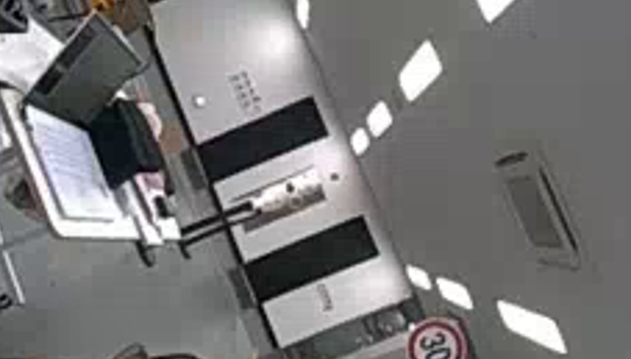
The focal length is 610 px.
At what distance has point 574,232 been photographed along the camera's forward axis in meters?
4.010

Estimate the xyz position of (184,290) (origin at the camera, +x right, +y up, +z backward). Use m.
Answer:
(-1.229, -1.042, -5.537)

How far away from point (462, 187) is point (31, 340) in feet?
14.222

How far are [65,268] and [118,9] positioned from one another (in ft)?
7.957

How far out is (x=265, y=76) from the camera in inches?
343.30

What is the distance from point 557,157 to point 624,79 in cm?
97.1

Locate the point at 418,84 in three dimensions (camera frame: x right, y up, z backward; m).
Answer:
(0.928, 0.871, -5.737)

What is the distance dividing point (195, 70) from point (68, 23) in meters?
3.812

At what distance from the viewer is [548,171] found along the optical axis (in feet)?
13.126

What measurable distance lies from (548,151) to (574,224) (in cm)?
48.9

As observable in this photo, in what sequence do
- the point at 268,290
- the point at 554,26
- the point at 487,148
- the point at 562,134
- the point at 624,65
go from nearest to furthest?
the point at 624,65, the point at 554,26, the point at 562,134, the point at 487,148, the point at 268,290

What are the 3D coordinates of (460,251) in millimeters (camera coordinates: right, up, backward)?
(1556, -795, -6812)

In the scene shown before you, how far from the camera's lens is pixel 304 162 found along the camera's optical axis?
29.953ft

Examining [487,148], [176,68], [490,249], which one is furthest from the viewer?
[176,68]

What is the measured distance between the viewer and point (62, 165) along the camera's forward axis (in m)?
1.191

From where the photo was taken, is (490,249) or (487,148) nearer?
(487,148)

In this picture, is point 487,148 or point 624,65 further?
point 487,148

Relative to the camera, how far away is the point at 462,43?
4.477 m

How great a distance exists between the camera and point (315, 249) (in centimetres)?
947.0

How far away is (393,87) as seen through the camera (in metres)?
6.639

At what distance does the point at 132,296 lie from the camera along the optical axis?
3.825 meters

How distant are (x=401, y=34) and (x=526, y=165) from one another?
205.3 centimetres

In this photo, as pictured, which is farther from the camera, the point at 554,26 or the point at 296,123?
the point at 296,123
